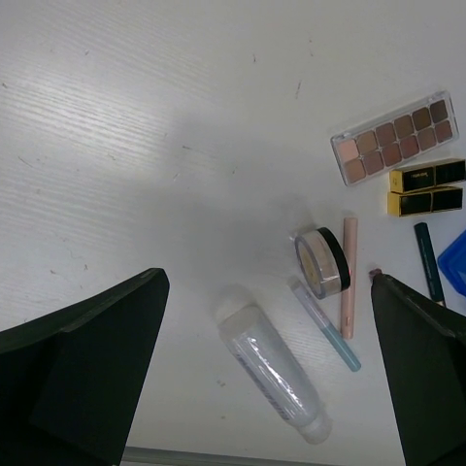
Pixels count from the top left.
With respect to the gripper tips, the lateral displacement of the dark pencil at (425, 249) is 158 mm to the right.
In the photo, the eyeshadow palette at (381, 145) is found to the right of the gripper.
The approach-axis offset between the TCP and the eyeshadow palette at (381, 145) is 223 mm.
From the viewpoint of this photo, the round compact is 326 mm away.
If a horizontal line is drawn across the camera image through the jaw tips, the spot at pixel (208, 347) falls below it.
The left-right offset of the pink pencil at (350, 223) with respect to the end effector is 73 mm to the right.
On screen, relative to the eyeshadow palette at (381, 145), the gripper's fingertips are lower.
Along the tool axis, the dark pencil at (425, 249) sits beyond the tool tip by 168 mm.
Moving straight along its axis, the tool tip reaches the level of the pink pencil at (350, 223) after 171 mm.
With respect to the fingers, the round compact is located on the right.
